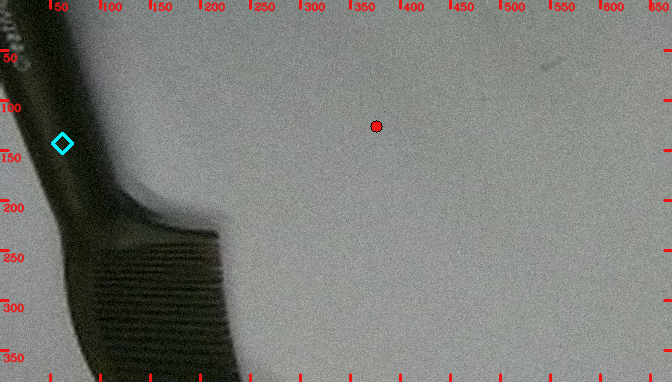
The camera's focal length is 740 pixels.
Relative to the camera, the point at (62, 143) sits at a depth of 18.8 cm.
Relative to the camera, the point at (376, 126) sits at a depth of 19.4 cm.
